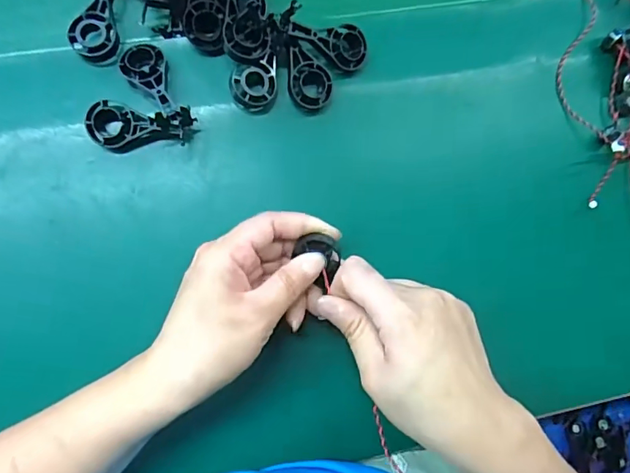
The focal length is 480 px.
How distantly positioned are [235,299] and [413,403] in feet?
0.337

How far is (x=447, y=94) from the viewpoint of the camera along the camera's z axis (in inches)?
13.63

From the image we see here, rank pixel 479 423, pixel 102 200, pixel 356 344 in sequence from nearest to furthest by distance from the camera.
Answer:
pixel 479 423 → pixel 356 344 → pixel 102 200

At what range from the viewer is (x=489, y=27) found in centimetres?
35.4

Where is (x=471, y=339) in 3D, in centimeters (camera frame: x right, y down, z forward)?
(8.4, 5.6, 25.8)

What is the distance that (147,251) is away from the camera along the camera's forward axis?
317 millimetres

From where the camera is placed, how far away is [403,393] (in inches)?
9.35

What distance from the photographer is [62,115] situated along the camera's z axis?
0.310m

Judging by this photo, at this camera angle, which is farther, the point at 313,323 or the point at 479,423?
the point at 313,323

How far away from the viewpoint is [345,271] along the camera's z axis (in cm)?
26.3

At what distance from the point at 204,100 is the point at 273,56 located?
55 millimetres

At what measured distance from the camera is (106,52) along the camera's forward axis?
0.306 m

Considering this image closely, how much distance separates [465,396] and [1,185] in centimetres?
29.7

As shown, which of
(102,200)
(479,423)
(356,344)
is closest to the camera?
(479,423)

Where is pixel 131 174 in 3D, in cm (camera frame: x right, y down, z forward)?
(-11.9, -4.0, 31.1)

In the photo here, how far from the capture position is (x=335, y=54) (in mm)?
315

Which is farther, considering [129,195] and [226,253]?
[129,195]

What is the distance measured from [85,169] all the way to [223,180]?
8.7cm

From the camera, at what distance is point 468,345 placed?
254 mm

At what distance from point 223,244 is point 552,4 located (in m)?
0.305

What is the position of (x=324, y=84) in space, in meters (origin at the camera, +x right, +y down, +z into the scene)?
(0.006, -0.101, 0.319)

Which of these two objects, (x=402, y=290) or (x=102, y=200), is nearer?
(x=402, y=290)

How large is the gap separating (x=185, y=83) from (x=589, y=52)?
30.1cm
